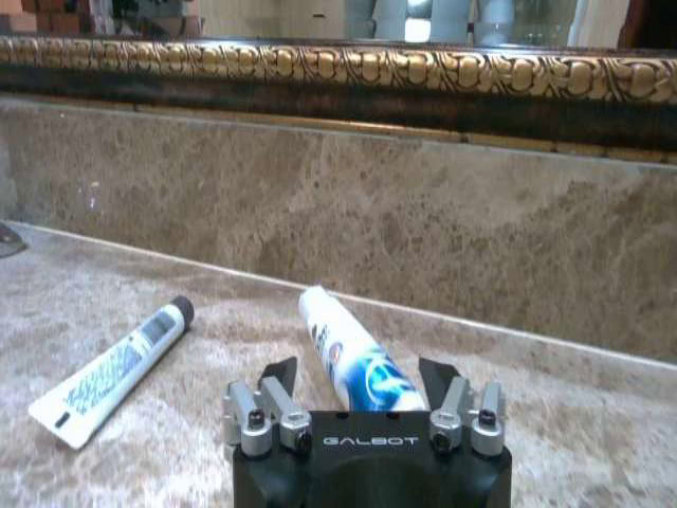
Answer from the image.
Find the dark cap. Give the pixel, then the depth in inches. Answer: (184, 309), 11.4 inches
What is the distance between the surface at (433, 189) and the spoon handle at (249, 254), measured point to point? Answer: not in frame
